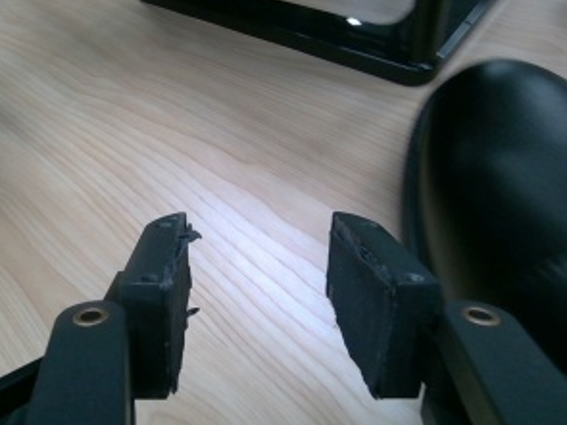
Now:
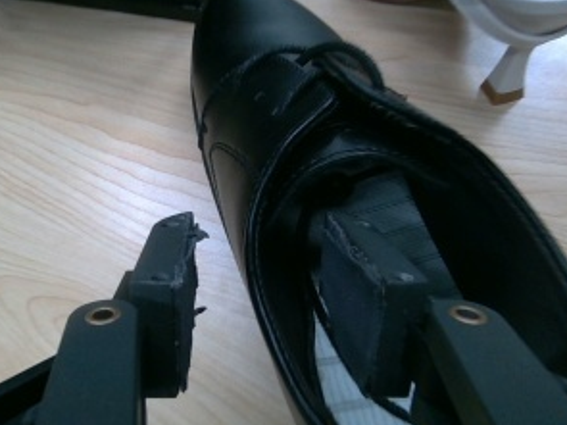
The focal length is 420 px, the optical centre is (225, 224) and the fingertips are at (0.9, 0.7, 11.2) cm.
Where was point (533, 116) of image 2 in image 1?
out of view
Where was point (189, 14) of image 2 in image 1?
[388, 70]
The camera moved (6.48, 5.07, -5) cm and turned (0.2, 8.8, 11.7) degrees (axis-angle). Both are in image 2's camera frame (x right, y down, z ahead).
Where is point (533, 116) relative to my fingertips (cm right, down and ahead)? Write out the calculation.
Match in image 1: out of view, so can't triangulate
Estimated depth ≈ 21.2 cm
Right of the camera ≈ 15.7 cm
Down from the camera ≈ -5.5 cm
Offset = (right, down, depth) - fingertips = (15.7, -5.5, 21.2) - (0.9, 0.7, 11.2) = (14.8, -6.2, 10.0) cm
If I closed now, would that point be between the fingertips? no
